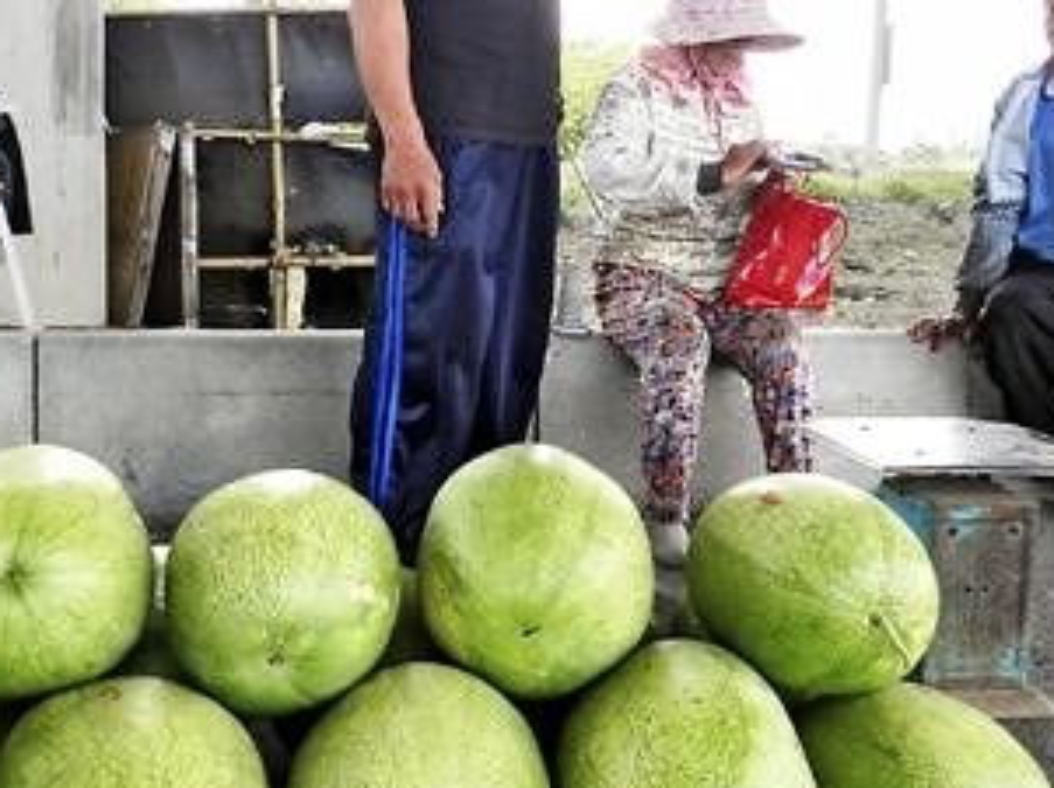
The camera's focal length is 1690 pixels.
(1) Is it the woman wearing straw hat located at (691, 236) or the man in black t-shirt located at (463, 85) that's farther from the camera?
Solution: the woman wearing straw hat
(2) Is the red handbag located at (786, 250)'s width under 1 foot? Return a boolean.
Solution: true
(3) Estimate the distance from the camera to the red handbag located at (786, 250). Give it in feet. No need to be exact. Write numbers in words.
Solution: ten feet
